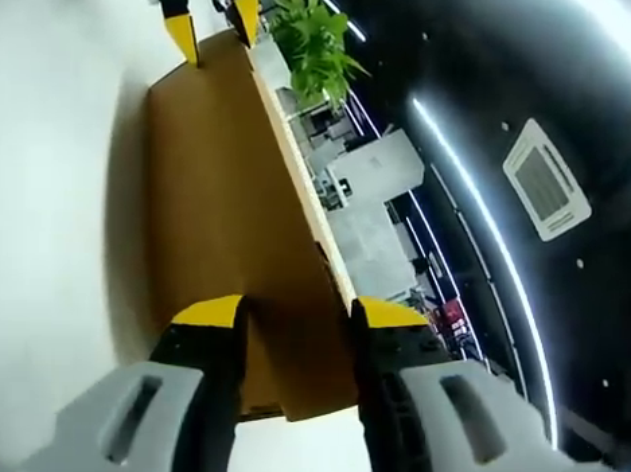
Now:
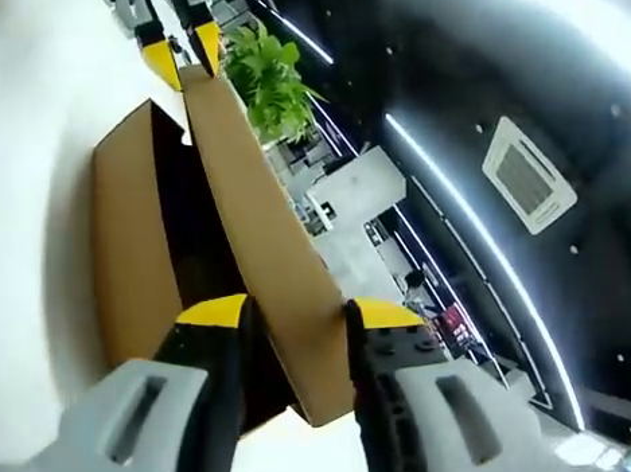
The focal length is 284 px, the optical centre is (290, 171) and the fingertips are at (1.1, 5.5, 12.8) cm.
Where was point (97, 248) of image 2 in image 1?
[151, 188]
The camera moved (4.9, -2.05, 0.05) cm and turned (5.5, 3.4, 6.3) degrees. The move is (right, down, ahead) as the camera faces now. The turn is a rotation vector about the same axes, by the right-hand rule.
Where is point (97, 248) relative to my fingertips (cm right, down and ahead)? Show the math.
Same point in image 1: (151, 188)
Lens distortion: too large to triangulate
Depth by eye ~ 19.0 cm
Right of the camera ~ -16.2 cm
Down from the camera ~ 6.4 cm
Offset = (right, down, depth) - fingertips = (-16.2, 6.4, 19.0) - (1.1, 5.5, 12.8) = (-17.3, 0.9, 6.2) cm
Between the fingers? no
